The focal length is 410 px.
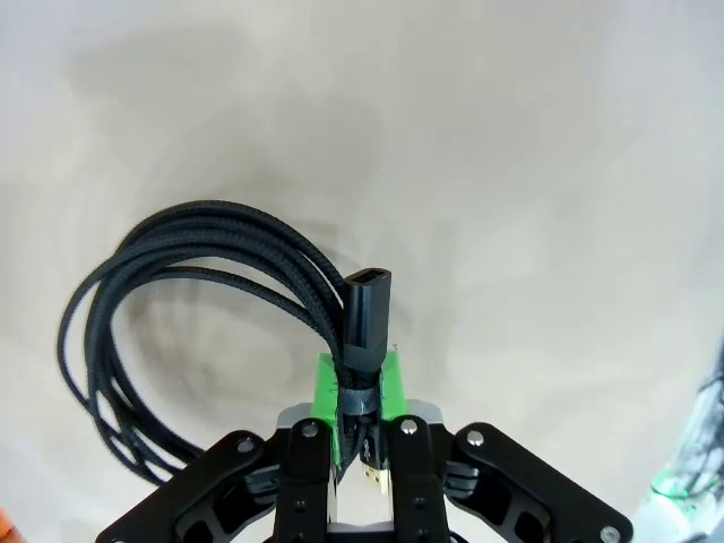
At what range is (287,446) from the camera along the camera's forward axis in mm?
101

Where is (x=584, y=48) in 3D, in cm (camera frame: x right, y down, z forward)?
(9.7, -10.0, 14.1)

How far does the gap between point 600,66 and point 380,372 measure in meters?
0.160

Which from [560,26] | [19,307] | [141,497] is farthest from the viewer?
[141,497]

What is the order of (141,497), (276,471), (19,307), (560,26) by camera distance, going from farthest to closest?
(141,497), (19,307), (560,26), (276,471)

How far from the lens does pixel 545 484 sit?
0.271 ft

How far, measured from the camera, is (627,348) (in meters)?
0.195

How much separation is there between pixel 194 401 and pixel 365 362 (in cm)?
11.4

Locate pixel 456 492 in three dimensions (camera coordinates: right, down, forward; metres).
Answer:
(0.026, 0.060, 0.102)

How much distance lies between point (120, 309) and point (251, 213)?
0.311 feet

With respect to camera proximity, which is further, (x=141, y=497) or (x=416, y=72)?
(x=141, y=497)

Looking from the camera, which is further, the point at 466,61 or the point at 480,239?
the point at 480,239

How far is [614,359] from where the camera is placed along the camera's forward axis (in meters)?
0.197

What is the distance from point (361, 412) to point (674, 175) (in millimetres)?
189

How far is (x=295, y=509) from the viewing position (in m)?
0.078

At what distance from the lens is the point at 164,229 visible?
14.0cm

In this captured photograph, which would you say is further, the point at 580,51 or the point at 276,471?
the point at 580,51

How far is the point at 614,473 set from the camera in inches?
9.20

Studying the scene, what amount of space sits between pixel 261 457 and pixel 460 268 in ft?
0.378

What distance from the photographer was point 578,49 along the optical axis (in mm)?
141

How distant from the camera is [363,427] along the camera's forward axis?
0.138m

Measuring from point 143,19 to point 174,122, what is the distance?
0.050 metres

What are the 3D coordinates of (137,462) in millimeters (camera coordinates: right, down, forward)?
(-107, 88, 162)
